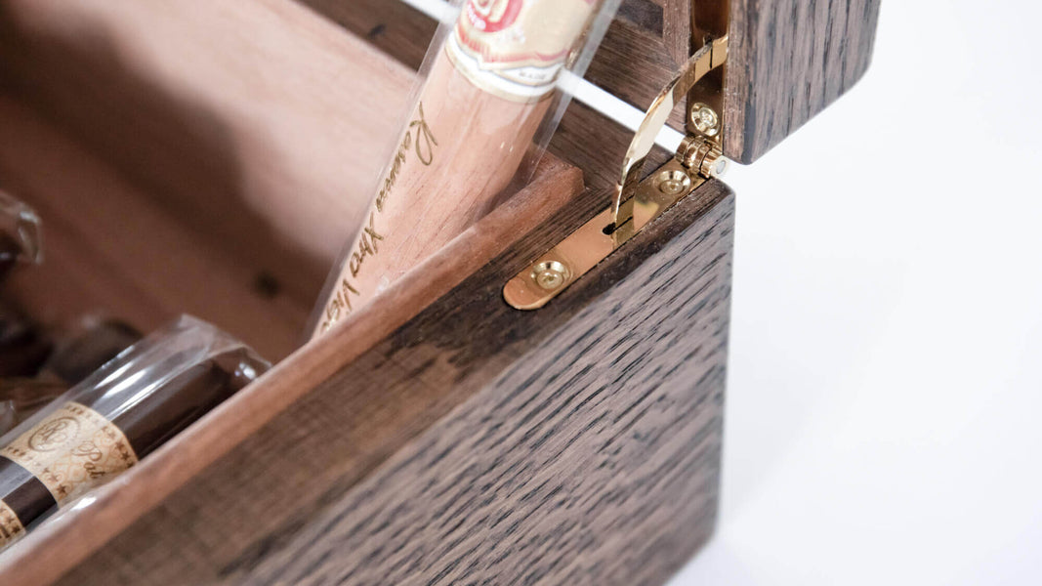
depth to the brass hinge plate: 10.4 inches.
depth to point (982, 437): 13.9 inches.
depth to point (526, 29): 9.9 inches.
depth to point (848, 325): 14.4 inches.
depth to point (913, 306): 14.0 inches.
